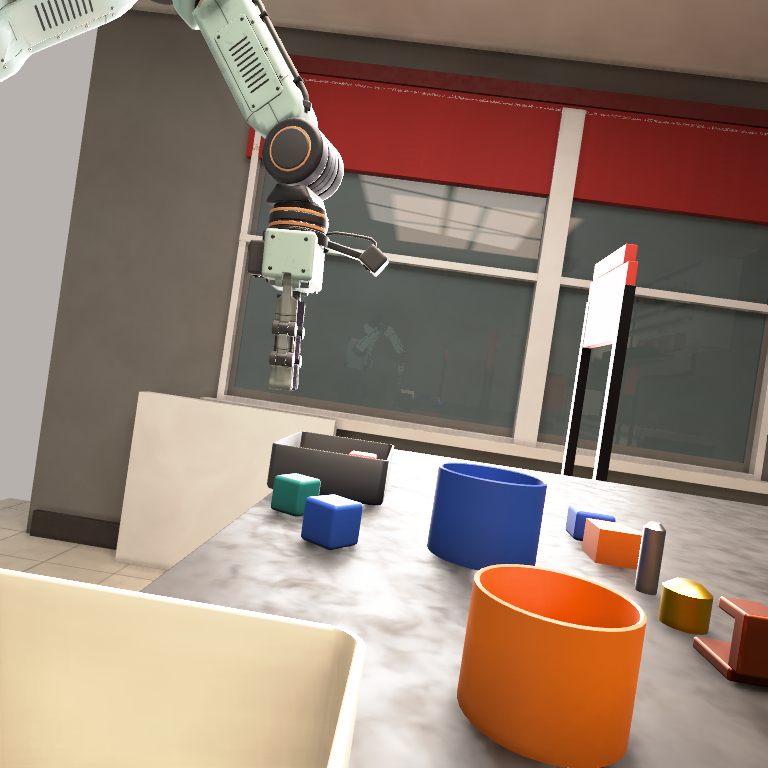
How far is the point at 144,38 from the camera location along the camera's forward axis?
2956 millimetres

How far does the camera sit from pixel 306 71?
2.855 metres

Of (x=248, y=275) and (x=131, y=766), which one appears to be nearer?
(x=131, y=766)

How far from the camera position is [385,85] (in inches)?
111.96

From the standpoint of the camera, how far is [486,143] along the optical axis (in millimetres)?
2817

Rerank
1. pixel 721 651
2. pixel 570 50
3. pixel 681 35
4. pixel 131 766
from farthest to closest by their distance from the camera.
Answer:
1. pixel 570 50
2. pixel 681 35
3. pixel 721 651
4. pixel 131 766

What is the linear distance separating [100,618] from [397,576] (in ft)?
0.988

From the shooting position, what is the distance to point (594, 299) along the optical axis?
1.705m

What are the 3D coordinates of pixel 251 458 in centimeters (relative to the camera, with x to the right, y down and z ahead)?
(-62.4, 35.1, 274.4)

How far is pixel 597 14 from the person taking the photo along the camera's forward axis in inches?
97.87

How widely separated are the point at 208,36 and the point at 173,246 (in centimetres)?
249.2

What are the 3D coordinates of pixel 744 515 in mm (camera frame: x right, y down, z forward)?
(648, 236, 1047)

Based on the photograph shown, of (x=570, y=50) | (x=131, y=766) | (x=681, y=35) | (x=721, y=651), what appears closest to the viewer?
(x=131, y=766)

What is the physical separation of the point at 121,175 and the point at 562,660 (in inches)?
129.20

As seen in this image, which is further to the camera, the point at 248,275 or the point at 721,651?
the point at 248,275

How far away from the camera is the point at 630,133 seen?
9.119ft

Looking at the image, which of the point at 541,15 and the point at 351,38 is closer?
the point at 541,15

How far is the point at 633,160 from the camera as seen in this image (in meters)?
2.779

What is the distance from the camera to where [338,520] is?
1.597 ft

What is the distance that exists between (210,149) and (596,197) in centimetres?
192.0

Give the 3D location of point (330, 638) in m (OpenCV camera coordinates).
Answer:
(-0.015, 0.074, 0.168)

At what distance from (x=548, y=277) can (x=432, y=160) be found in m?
0.799

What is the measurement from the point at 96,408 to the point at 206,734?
3.137m
